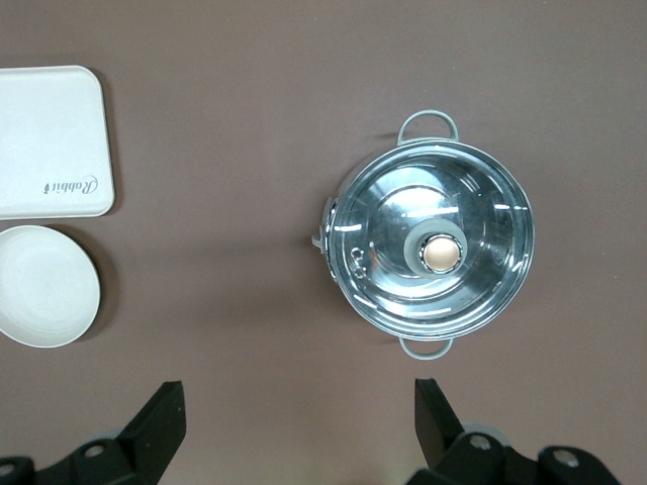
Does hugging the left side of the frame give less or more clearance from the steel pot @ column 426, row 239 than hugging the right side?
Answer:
More
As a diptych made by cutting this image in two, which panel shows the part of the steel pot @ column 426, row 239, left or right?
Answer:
Right
